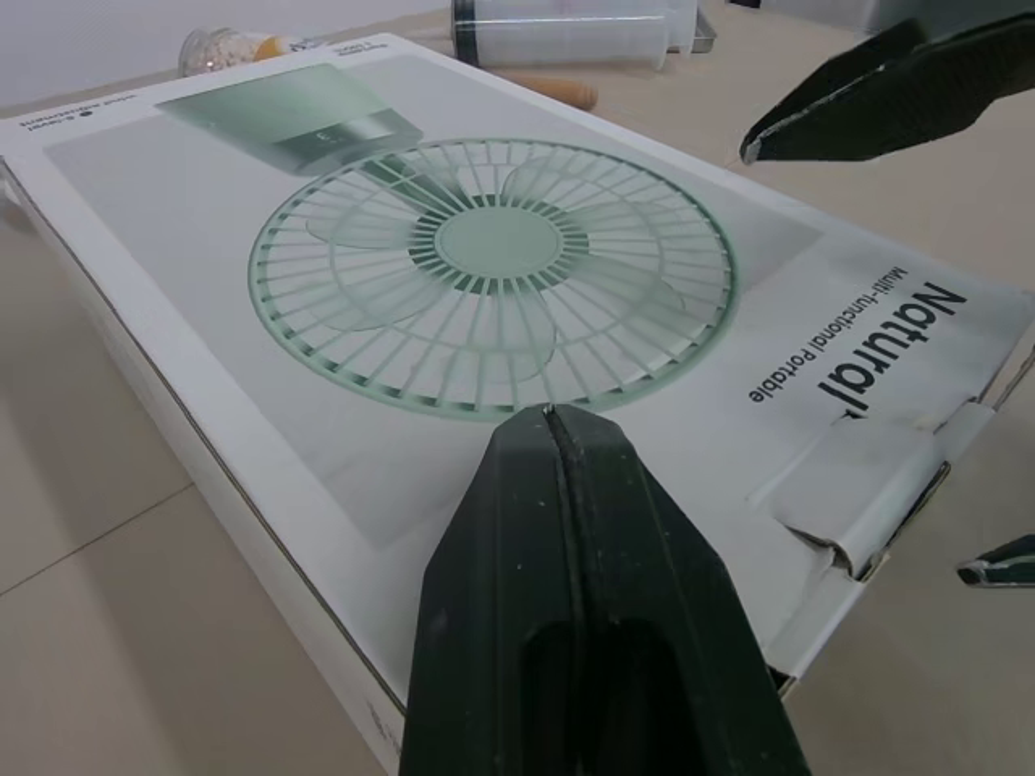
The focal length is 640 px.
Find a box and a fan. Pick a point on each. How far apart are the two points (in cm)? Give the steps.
Box: at (343, 254), depth ≈ 14.4 cm
Fan: at (458, 278), depth ≈ 13.7 cm
Offset across the image ≈ 2.7 cm
Depth offset = 14.4 - 13.7 = 0.7 cm
Distance = sqrt(offset across the image^2 + depth offset^2) = sqrt(2.7^2 + 0.7^2) = 2.8 cm
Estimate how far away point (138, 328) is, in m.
0.126
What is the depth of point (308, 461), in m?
0.104
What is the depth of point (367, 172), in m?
0.171
